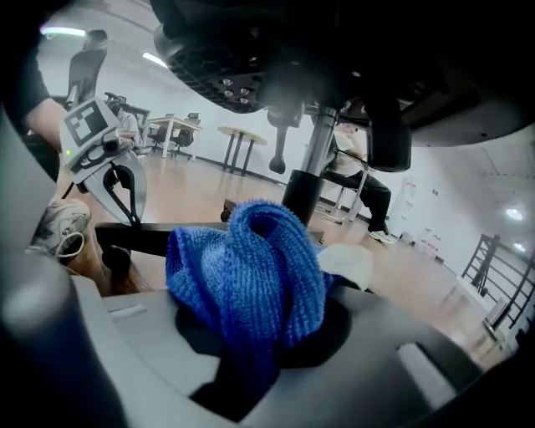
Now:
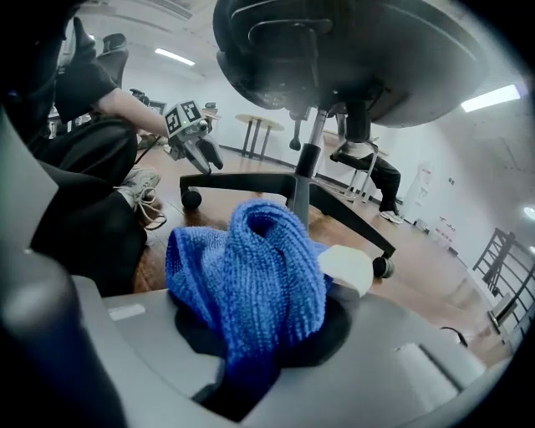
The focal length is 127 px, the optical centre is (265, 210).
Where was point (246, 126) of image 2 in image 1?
[228, 139]
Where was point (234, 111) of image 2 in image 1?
[217, 123]
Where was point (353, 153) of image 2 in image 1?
[341, 170]
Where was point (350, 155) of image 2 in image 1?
[338, 173]
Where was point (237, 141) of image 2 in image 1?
[218, 154]
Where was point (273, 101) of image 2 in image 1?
[241, 95]
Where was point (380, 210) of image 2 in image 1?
[370, 229]
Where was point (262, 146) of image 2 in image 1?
[244, 160]
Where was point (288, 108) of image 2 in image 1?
[267, 106]
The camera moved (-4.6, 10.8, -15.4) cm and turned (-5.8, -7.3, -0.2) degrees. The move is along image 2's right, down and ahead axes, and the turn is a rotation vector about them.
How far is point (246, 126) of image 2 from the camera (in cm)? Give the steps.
Same point in image 1: (228, 139)
Lens distortion: too large to triangulate
Estimated depth ≈ 267.0 cm
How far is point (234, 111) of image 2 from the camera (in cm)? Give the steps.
Same point in image 1: (217, 123)
Lens distortion: too large to triangulate
Estimated depth ≈ 261.8 cm
